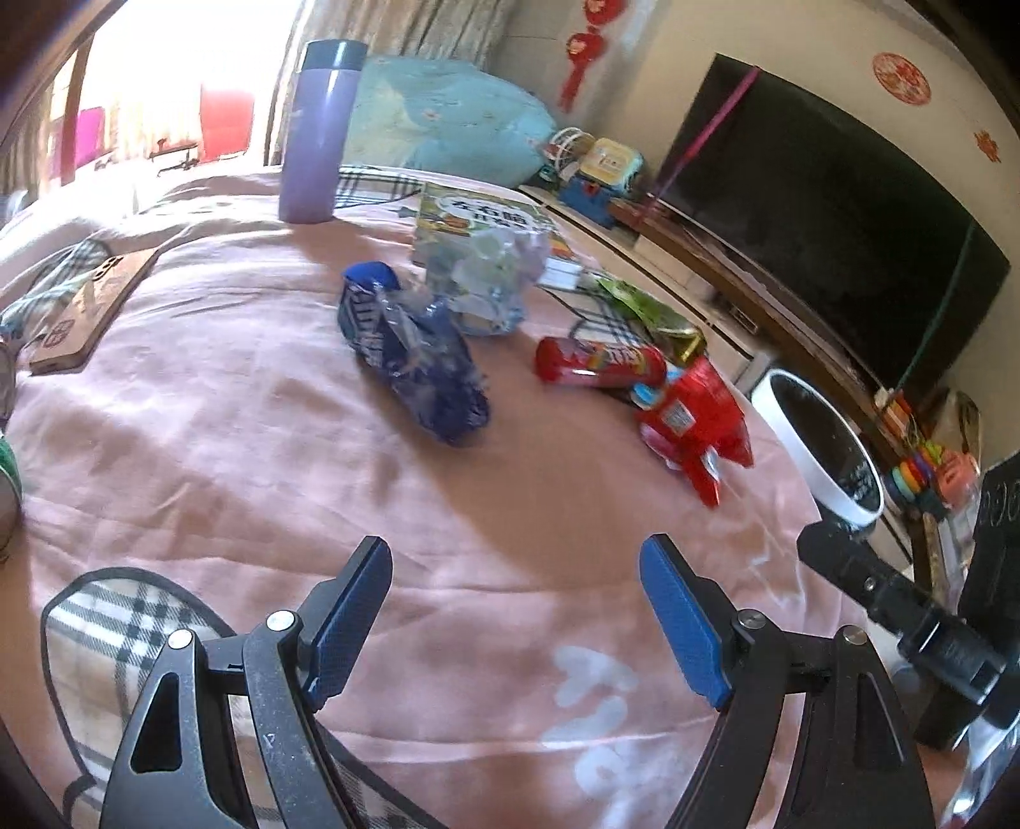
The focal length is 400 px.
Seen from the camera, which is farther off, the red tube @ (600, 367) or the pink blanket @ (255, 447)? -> The red tube.
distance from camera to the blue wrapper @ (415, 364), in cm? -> Approx. 21 centimetres.
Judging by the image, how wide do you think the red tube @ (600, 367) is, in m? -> Approx. 0.04 metres.
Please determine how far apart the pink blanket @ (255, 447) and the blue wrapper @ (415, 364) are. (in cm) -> Approx. 10 centimetres.
